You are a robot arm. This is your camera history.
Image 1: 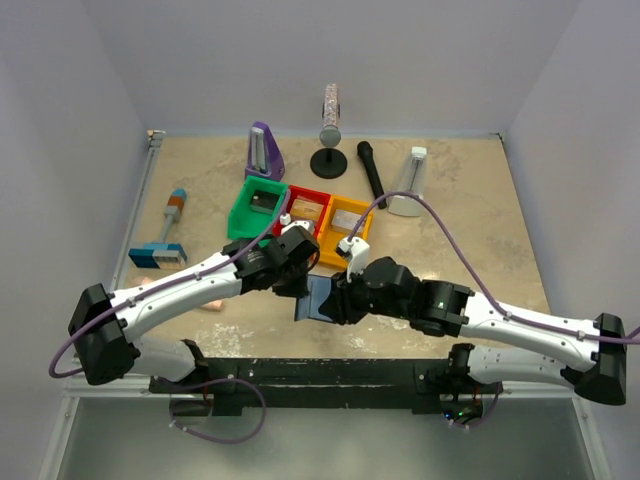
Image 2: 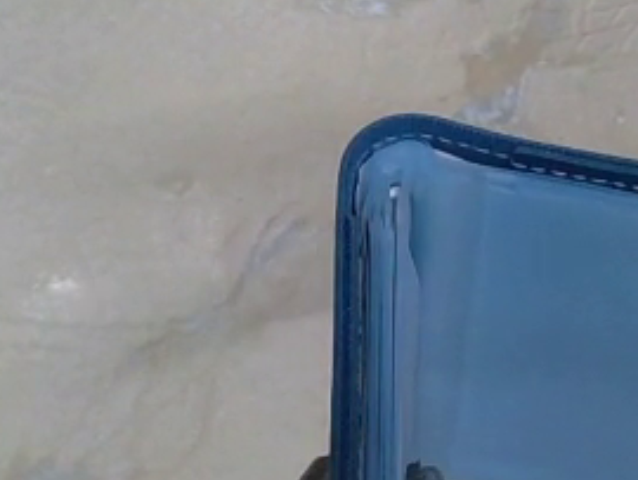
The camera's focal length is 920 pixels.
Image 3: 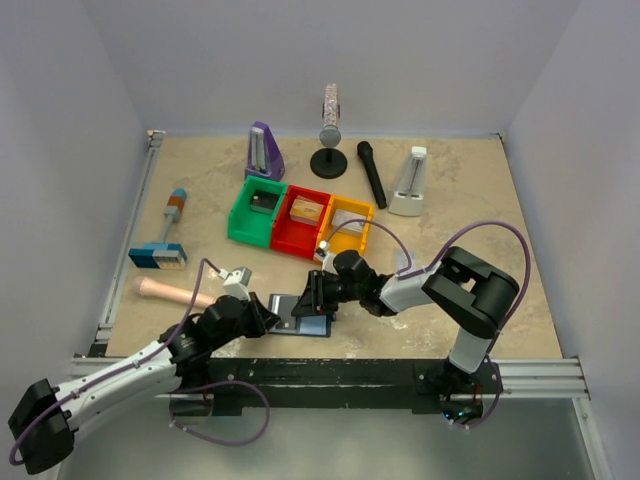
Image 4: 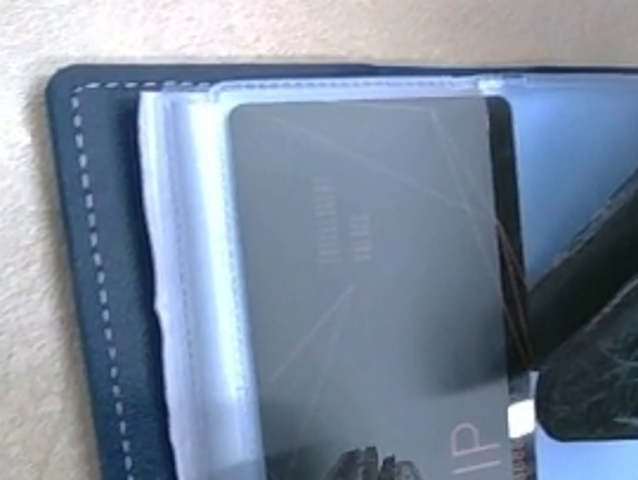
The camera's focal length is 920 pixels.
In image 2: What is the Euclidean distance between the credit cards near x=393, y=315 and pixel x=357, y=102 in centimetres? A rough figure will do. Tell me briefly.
That's roughly 13 centimeters.
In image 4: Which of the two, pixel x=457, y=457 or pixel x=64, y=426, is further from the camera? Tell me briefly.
Farther: pixel x=457, y=457
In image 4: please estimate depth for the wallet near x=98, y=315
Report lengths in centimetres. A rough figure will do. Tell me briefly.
15 centimeters, roughly.
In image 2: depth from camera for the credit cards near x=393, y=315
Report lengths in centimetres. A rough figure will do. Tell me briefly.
That's 12 centimeters.
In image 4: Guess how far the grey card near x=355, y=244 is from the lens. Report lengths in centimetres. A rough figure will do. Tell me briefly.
The camera is 16 centimeters from the grey card near x=355, y=244.
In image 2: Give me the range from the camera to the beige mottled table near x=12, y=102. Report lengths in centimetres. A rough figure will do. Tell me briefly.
The beige mottled table near x=12, y=102 sits about 23 centimeters away.
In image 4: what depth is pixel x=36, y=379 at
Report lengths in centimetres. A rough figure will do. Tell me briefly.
Around 14 centimeters.
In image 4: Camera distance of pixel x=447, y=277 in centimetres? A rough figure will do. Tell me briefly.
Somewhere near 17 centimeters.
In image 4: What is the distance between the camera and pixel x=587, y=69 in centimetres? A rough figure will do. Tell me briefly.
Maybe 21 centimeters.
